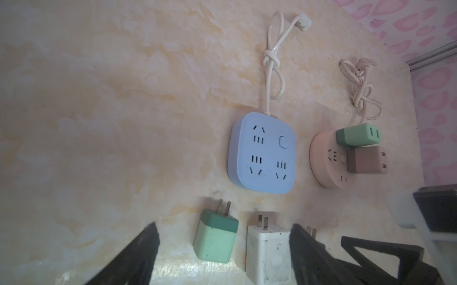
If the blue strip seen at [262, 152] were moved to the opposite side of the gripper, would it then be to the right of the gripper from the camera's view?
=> no
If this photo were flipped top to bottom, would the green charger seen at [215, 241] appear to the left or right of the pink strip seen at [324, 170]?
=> left
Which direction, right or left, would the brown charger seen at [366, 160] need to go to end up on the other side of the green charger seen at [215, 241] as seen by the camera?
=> left
